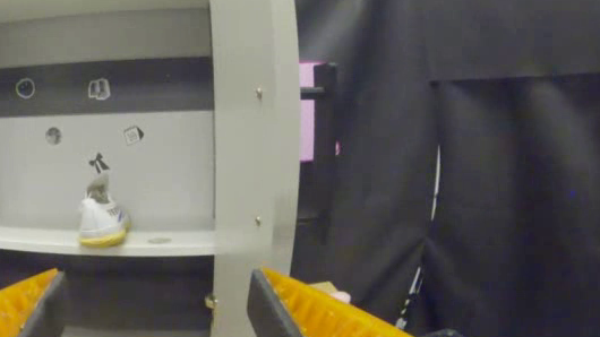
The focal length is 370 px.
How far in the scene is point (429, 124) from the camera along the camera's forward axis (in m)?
1.140

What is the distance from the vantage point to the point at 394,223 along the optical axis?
120.1cm

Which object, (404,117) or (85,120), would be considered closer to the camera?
(85,120)

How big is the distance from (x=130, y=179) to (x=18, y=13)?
1.438 ft

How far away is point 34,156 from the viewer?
22.55 inches

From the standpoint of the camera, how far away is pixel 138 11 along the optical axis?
0.584 m

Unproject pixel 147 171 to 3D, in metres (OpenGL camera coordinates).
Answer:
(-0.295, -0.009, -0.659)

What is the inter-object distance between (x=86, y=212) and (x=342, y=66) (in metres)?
0.850

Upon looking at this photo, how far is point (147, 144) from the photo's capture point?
0.647 metres

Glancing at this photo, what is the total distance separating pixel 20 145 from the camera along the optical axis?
1.828ft

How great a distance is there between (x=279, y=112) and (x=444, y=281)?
1218 mm

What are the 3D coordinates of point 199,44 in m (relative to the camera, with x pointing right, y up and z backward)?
(-0.181, 0.271, -0.639)

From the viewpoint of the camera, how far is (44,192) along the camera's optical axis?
23.47 inches

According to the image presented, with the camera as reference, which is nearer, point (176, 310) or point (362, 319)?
point (362, 319)

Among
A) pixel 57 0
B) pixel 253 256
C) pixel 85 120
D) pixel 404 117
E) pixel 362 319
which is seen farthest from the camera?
pixel 404 117

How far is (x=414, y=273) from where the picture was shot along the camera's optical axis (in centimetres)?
128.3

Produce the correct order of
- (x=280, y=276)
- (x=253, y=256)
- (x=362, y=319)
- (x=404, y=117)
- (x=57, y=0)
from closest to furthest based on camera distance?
(x=362, y=319), (x=280, y=276), (x=253, y=256), (x=57, y=0), (x=404, y=117)

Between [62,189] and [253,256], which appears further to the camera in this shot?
[62,189]

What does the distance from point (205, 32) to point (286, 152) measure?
550mm

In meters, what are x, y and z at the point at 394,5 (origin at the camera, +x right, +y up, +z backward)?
(0.354, 0.563, -1.044)

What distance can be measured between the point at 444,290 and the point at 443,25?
0.958 m

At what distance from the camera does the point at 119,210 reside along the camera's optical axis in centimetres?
48.8

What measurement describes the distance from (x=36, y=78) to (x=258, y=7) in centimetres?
59.3
